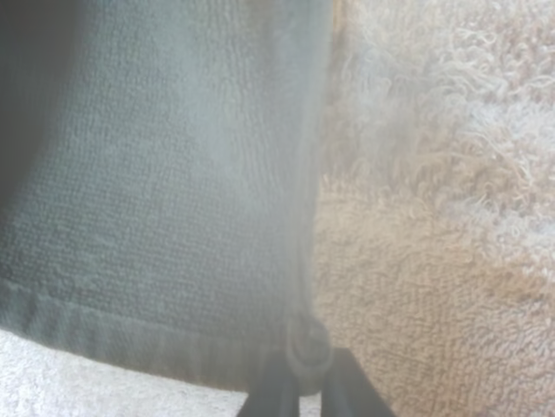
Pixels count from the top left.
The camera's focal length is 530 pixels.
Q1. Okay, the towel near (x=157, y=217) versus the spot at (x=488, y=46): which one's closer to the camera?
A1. The towel near (x=157, y=217)

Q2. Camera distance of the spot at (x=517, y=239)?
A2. 16.9 centimetres

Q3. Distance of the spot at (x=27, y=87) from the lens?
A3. 14.8 centimetres

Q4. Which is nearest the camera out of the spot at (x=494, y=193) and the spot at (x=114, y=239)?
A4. The spot at (x=114, y=239)

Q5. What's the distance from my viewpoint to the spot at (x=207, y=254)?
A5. 13.1 centimetres

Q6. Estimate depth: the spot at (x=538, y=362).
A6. 17.4 centimetres

